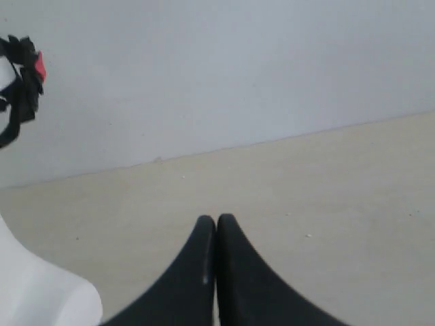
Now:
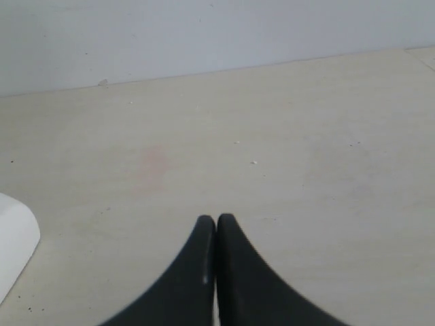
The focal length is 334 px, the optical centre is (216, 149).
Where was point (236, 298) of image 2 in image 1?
on the gripper
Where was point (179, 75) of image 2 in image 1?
[226, 148]
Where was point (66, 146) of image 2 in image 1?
[126, 221]
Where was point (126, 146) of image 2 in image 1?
[180, 220]
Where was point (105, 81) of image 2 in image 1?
[160, 157]
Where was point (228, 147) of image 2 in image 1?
[279, 219]
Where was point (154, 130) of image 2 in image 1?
[206, 203]
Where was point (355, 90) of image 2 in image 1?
[407, 156]
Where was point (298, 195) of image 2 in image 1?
[357, 272]
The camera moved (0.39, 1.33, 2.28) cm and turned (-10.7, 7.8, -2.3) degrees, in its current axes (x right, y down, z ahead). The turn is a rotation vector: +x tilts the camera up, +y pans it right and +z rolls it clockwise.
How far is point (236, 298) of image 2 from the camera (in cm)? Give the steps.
In image 1: it moves with the camera, so can't triangulate
Depth ≈ 6.9 cm
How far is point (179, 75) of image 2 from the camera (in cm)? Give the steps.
In image 1: (226, 148)
Lens distortion: small
Without the rotation = (226, 148) rotated by (10.7, -7.8, 2.3) degrees = (181, 84)
Disparity in y = 84 - 75 = 9 px, too small to triangulate
Depth ≈ 68.2 cm
